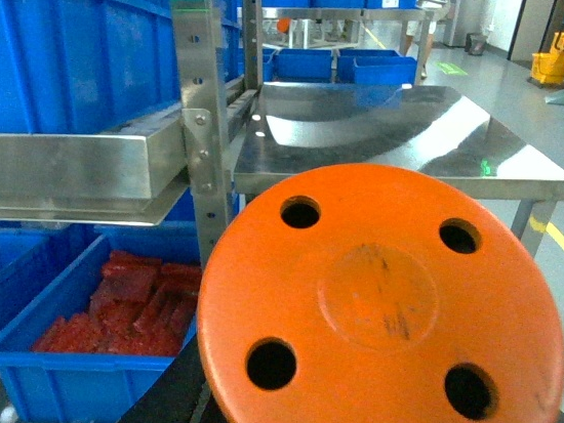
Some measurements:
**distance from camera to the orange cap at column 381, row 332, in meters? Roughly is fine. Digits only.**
0.07

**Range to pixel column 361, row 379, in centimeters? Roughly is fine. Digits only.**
7

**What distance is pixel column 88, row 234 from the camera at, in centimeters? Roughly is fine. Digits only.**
128

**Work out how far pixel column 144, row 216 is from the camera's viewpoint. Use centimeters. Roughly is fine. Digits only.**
47

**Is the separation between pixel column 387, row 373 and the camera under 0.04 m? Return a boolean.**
False

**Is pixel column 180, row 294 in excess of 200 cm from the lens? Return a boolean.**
False

